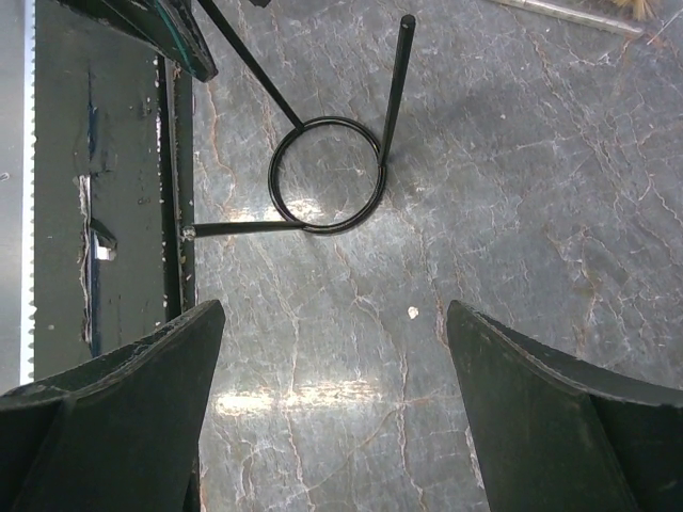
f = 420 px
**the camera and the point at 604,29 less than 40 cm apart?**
Yes.

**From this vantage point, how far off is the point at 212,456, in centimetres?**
Approximately 27.5 cm.

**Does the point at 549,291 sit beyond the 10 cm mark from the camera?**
Yes.

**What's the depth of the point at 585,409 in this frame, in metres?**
Approximately 0.068 m.

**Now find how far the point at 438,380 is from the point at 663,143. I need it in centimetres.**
Approximately 19.1 cm.

